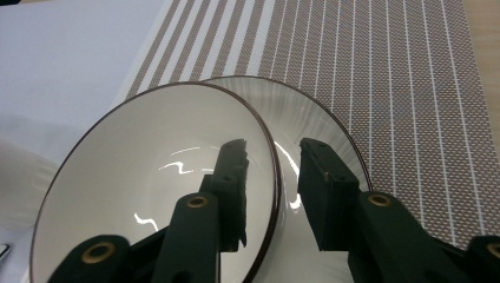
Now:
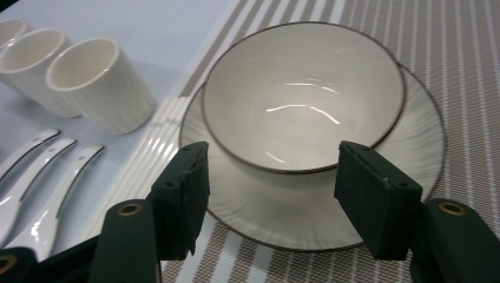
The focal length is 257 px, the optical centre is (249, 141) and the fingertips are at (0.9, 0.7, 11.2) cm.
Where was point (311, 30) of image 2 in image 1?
[196, 93]
